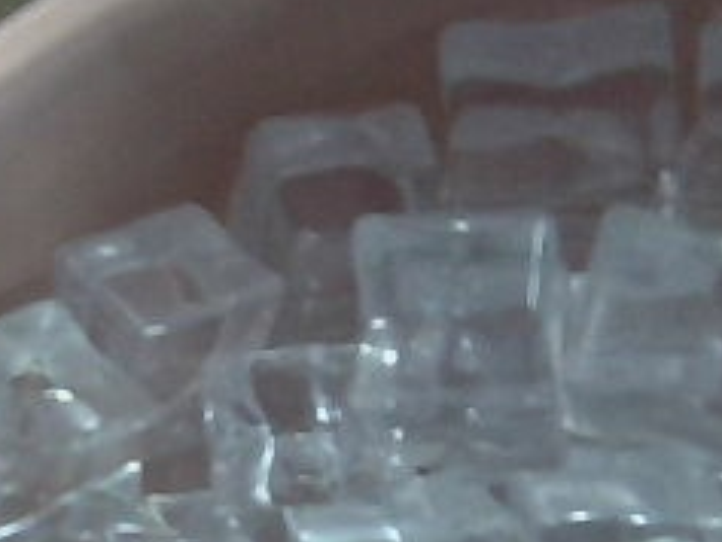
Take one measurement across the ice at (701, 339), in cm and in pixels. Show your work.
Actual span: about 2.2 cm
Edges: (688, 441), (716, 236)
Apparent span = sqrt((716 - 688)^2 + (441 - 236)^2) = 207 px
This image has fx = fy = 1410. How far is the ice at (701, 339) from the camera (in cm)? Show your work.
Distance from the camera = focal length * actual span / apparent span = 1410 * 2.2 / 207 = 15.0 cm
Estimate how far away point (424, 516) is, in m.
0.156
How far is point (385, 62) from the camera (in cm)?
15.4
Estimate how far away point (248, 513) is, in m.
0.165
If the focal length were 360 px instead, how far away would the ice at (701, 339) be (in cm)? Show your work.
Distance from the camera = focal length * actual span / apparent span = 360 * 2.2 / 207 = 3.8 cm
